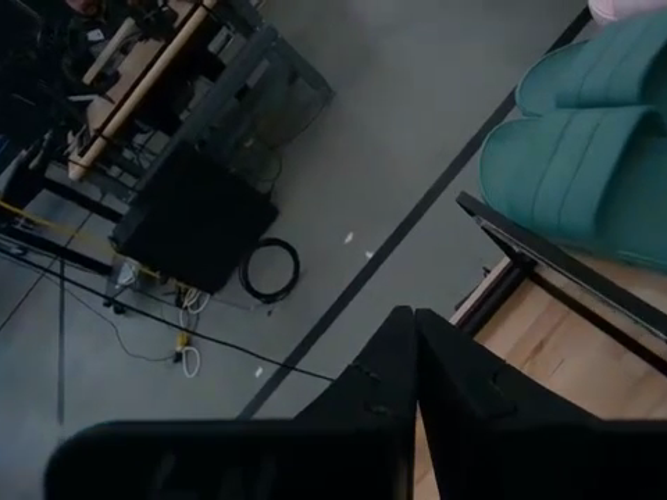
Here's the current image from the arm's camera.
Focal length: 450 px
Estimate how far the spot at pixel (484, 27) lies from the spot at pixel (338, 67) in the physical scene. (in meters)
about 0.98 meters

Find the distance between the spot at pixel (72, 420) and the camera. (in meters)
about 2.84 meters

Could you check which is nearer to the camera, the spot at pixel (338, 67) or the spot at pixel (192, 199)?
the spot at pixel (192, 199)

